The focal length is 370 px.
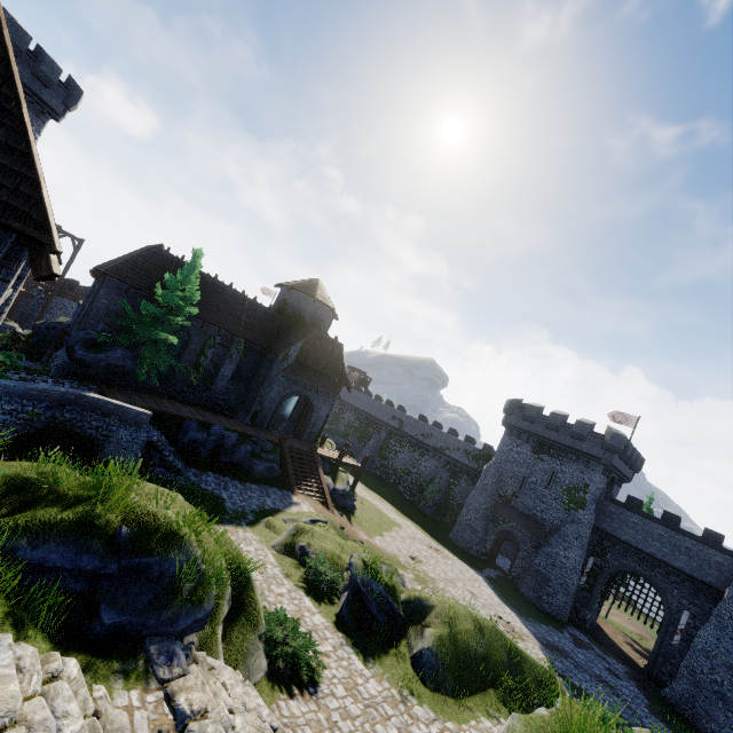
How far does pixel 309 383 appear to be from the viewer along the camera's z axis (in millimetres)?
29656

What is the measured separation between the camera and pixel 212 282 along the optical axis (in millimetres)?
28094

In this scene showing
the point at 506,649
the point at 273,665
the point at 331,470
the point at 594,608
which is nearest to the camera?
the point at 273,665

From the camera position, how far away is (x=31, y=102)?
2777cm

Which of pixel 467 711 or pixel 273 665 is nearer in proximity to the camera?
pixel 273 665

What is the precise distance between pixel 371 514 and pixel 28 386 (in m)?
27.7

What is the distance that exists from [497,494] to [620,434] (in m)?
13.1

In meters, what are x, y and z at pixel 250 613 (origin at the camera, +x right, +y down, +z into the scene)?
(-2.91, 6.18, 9.18)

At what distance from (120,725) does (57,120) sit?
4157 centimetres

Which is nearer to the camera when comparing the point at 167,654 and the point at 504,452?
the point at 167,654

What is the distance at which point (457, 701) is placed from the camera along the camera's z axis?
36.0 feet

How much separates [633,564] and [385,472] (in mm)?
30181

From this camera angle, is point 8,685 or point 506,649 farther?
point 506,649

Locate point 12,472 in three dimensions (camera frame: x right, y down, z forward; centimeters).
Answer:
(-652, 195, 675)

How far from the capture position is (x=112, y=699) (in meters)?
4.89

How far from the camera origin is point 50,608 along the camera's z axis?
5320 mm

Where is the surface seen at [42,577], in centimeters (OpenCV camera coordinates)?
(-493, 322, 559)

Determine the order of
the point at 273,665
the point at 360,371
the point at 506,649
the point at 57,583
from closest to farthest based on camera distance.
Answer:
the point at 57,583
the point at 273,665
the point at 506,649
the point at 360,371

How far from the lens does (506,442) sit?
4059cm

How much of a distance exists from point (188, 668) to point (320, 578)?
863 cm

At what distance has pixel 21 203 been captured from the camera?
505cm

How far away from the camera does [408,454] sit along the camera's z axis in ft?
173

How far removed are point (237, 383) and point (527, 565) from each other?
31686 millimetres
